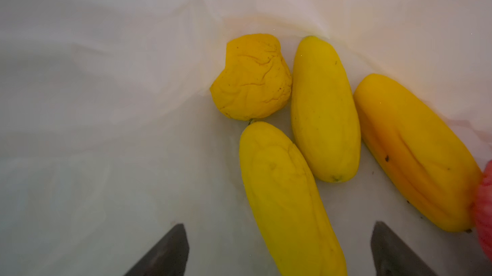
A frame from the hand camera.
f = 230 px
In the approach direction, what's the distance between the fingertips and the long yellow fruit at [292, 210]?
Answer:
4 centimeters
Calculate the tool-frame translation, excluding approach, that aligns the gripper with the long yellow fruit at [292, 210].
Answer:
right 1 centimeter, down 3 centimeters
